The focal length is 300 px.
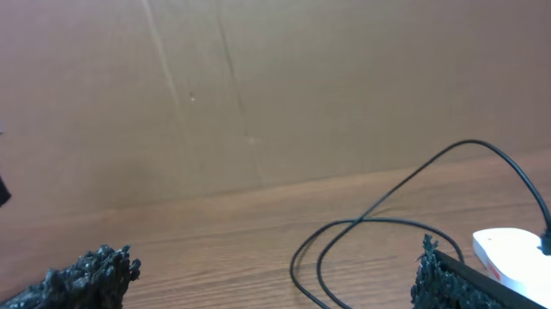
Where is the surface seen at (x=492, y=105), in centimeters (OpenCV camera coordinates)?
(40.3, -9.1, 55.3)

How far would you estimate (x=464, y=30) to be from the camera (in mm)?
517

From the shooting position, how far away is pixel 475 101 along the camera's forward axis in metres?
0.556

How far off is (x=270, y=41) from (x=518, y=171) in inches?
17.22

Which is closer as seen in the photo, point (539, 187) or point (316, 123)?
point (539, 187)

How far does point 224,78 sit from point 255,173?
213mm

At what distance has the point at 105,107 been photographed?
66.6 cm

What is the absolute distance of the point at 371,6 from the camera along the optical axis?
1.721ft

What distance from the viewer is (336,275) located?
0.387 meters

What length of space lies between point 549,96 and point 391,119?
27.1 cm

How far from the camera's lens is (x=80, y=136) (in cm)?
70.2

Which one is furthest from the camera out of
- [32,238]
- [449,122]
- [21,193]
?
[21,193]

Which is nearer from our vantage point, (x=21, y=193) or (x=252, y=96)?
(x=252, y=96)

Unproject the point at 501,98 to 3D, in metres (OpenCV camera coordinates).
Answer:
(0.414, -0.102, 0.547)

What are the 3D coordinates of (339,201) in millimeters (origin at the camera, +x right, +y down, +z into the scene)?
(118, 87, 553)

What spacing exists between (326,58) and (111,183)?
584mm

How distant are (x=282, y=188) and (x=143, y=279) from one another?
12.41 inches

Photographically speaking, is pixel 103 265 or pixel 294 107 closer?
pixel 103 265

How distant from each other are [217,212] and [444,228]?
1.350 feet

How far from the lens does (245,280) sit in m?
0.416

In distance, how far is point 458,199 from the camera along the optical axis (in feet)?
1.549

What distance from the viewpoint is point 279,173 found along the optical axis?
66.4 centimetres

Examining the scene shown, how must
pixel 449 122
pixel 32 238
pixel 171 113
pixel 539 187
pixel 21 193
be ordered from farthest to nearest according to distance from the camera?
1. pixel 21 193
2. pixel 32 238
3. pixel 171 113
4. pixel 449 122
5. pixel 539 187
